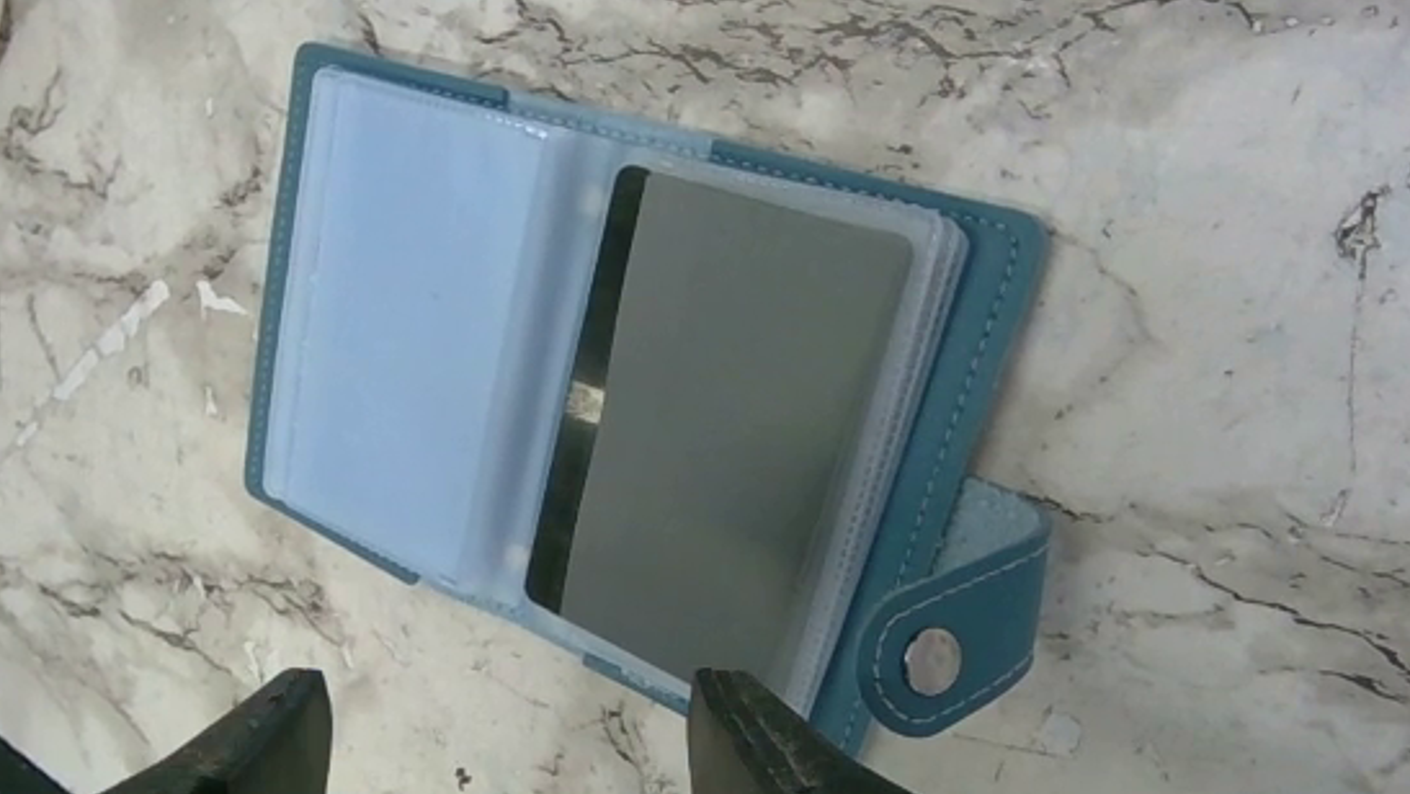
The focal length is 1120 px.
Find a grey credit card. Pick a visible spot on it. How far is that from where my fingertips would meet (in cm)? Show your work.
Where the fingertips would meet: at (511, 689), depth ≈ 14.9 cm
Grey credit card: at (741, 310), depth ≈ 18.5 cm
Forward = object depth − fingertip depth = 18.5 − 14.9 = 3.6 cm
Right of the fingertips ≈ 3.6 cm
Down from the fingertips ≈ -5.8 cm
Distance = √(forward² + right² + down²) = √(3.6² + 3.6² + (-5.8)²) = 7.7 cm
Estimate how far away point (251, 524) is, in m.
0.283
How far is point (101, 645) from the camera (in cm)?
33.3
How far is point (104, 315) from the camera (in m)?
0.299
